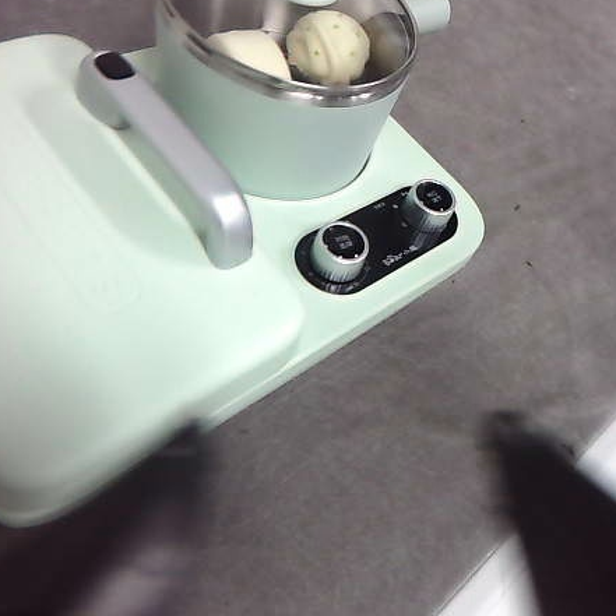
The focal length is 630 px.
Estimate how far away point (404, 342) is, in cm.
44.7
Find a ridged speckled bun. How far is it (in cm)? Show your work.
Pixel: (326, 44)
Edge pixels: (287, 48), (369, 48)
Size in the image = 369 - 287 = 82 px
Physical size ≈ 5.4 cm
Distance from the camera = focal length · physical size / size in the image = 630 · 5.4 / 82 = 41.5 cm
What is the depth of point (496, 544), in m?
0.38
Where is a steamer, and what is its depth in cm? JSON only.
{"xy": [274, 129], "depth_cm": 36.1}
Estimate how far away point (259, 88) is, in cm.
34.0
